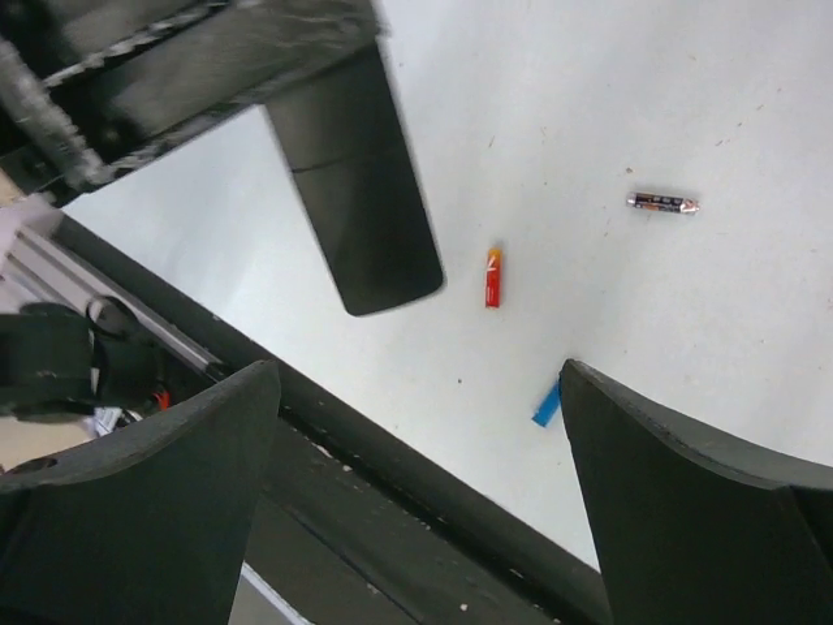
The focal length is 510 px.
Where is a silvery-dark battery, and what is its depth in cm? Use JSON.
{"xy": [641, 201], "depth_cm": 33.5}
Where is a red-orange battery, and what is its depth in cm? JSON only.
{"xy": [492, 263], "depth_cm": 37.1}
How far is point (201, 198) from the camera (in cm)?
51.0
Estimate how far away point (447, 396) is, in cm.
37.8
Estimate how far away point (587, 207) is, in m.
0.356
